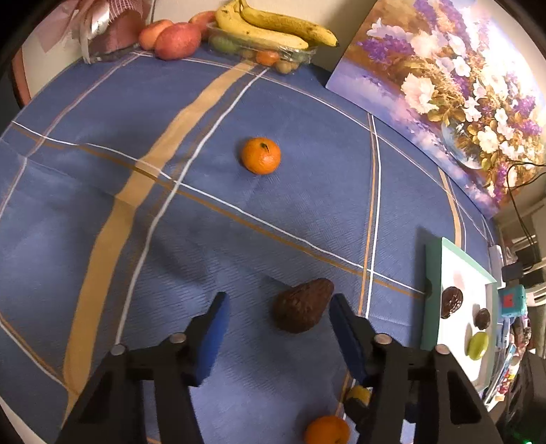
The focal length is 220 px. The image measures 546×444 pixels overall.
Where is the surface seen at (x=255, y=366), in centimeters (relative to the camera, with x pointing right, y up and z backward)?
(-1.4, -10.5, -13.1)

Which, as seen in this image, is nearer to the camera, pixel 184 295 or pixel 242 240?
pixel 184 295

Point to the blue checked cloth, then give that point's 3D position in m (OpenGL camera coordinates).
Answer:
(169, 238), at (-0.079, -0.011, -0.150)

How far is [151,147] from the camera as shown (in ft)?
0.570

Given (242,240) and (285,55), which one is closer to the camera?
(242,240)

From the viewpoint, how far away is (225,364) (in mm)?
126

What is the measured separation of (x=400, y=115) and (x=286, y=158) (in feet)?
0.901

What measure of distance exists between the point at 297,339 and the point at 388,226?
0.537 feet

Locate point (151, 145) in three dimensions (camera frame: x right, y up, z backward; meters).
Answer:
(-0.117, 0.076, -0.175)

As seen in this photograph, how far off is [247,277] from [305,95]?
0.270 m

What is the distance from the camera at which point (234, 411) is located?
111 millimetres

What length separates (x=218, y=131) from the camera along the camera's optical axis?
20.3 centimetres

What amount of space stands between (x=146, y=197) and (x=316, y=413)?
0.762ft

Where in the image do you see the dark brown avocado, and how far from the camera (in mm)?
(303, 304), 135 mm

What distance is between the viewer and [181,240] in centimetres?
15.3

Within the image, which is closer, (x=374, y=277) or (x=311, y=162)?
(x=374, y=277)

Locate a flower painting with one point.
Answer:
(449, 80)

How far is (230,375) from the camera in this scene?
4.86 inches

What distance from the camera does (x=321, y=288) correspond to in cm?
15.3

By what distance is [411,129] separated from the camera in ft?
1.057
